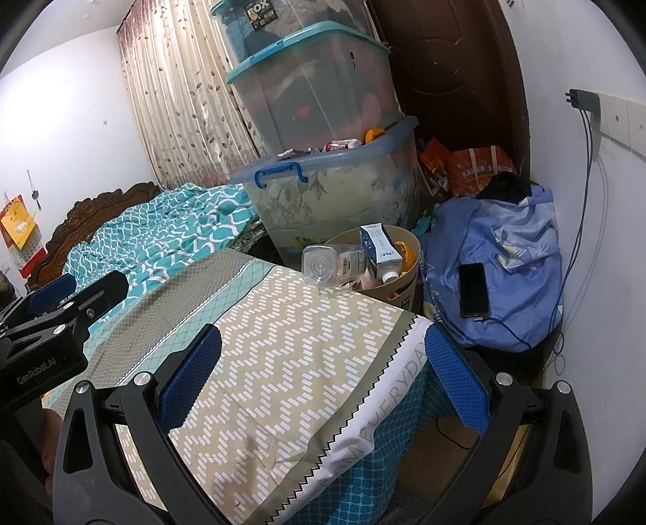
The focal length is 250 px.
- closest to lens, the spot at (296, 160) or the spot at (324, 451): spot at (324, 451)
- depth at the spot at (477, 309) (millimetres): 513
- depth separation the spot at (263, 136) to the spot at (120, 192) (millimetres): 1142
